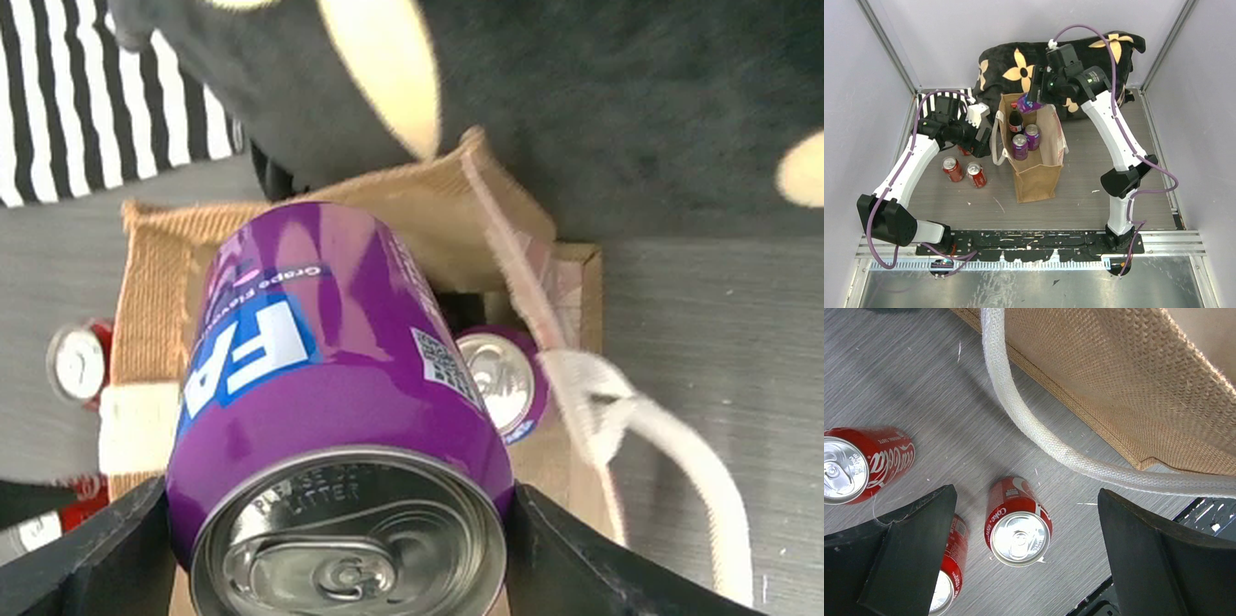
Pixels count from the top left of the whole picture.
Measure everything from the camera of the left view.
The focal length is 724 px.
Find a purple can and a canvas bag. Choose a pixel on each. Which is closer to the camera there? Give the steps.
Purple can: pixel (341, 490), depth ≈ 11.3 cm
Canvas bag: pixel (168, 288), depth ≈ 30.1 cm
Comparison: 11.3 < 30.1
Closer to the camera: purple can
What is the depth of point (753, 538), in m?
0.418
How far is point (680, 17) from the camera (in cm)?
21.6
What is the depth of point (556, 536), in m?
0.107
